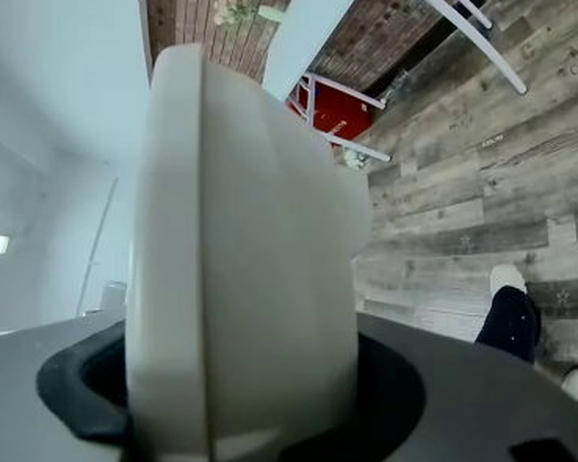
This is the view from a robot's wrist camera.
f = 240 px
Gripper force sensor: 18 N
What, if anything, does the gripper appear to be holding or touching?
A large, smooth white object
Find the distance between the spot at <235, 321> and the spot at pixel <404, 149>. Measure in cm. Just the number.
133.3
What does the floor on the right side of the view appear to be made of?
Wood or wood-effect planks
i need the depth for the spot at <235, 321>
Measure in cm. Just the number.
5.9
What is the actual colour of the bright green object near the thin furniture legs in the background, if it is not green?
Red
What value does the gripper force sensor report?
18 N
